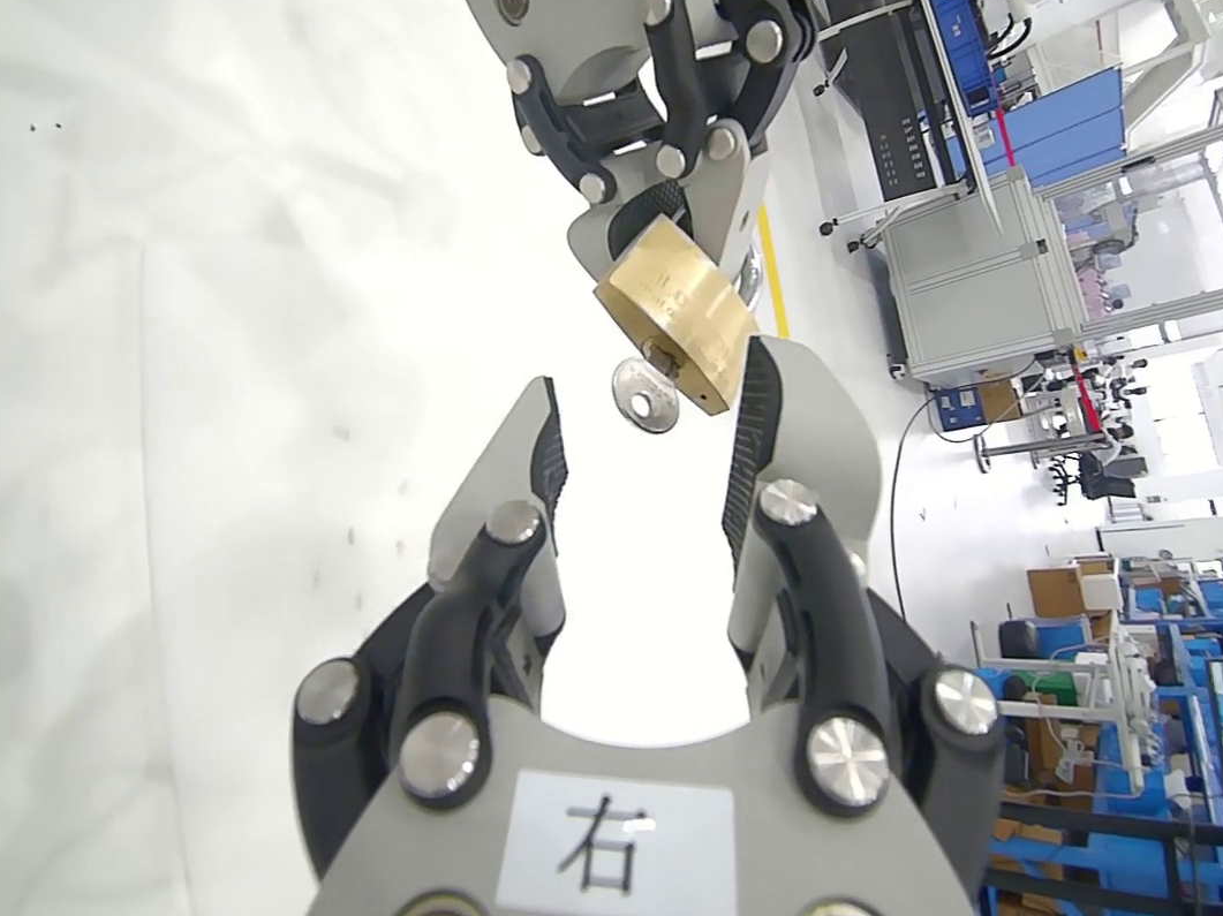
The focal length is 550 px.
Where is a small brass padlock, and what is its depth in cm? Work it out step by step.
Location: (677, 308)
Endpoints: (648, 358), (727, 279)
Size in the image = √((727 - 648)² + (358 - 279)²) = 112 px
Actual size ≈ 3.0 cm
Depth = focal length × actual size / size in the image = 550 × 3.0 / 112 = 14.7 cm
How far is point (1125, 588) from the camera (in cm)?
482.2
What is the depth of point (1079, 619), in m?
3.46
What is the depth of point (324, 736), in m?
0.06
